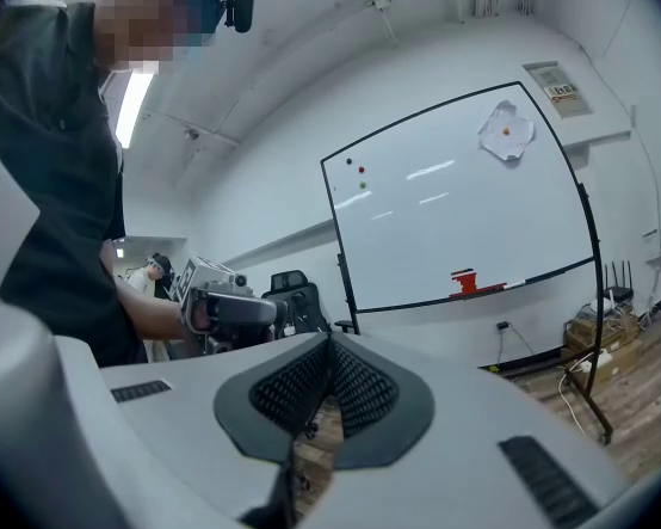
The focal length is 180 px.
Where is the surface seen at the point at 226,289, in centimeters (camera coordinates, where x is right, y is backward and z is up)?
(-14.7, -23.6, -3.8)

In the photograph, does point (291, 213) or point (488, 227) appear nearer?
point (488, 227)

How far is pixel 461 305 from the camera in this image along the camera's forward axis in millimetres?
1116

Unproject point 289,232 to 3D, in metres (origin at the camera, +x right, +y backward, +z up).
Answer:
(-0.422, -1.796, 0.326)

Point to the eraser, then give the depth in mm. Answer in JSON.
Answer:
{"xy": [463, 282], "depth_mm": 673}

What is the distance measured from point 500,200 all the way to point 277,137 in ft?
7.296

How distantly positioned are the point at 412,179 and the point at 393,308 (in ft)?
2.068

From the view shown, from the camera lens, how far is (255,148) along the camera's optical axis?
2.008 meters

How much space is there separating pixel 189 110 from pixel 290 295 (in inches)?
94.04

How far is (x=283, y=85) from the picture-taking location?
55.69 inches

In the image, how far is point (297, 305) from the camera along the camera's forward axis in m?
1.525

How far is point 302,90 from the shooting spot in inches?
60.79

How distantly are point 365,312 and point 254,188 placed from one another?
1.993 m

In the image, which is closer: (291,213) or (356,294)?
(356,294)

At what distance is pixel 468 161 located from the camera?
595mm

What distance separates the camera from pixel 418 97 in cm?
101.0

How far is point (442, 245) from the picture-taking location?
2.329 feet

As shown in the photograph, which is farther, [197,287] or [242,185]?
[242,185]

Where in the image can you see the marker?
(512, 282)
